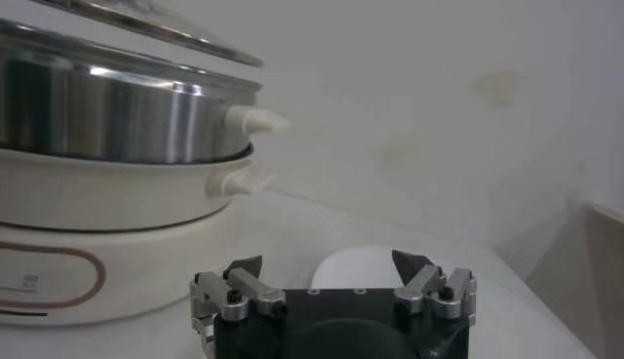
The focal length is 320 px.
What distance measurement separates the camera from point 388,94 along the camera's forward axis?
62.8 cm

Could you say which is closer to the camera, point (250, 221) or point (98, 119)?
point (98, 119)

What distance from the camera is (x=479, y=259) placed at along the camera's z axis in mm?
615

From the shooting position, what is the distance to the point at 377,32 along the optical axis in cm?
60.3

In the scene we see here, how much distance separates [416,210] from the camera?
67.9 centimetres

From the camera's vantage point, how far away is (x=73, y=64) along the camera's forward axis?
0.640ft

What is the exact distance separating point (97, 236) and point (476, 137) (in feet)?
2.065

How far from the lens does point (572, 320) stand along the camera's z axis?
69.6cm

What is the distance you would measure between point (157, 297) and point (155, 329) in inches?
1.15

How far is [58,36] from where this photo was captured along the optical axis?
18.9 cm

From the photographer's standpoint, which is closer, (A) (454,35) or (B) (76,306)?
(B) (76,306)

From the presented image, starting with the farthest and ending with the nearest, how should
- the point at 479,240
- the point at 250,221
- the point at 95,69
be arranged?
the point at 479,240 > the point at 250,221 > the point at 95,69

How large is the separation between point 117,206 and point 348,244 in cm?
37.4

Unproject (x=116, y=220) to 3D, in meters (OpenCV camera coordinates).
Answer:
(-0.150, 0.028, 0.241)

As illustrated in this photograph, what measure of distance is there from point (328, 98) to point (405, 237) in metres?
0.314

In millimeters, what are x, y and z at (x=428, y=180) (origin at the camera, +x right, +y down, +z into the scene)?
(231, -5, 661)

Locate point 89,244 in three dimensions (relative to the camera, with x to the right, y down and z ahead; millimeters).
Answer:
(-166, 45, 236)

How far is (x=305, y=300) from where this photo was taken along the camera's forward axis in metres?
0.157

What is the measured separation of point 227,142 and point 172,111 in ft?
0.205

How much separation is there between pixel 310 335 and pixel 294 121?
1.867 ft

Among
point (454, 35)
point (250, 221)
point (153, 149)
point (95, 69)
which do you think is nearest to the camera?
point (95, 69)

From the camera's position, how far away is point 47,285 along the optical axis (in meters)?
0.234

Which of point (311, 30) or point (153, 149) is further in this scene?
point (311, 30)
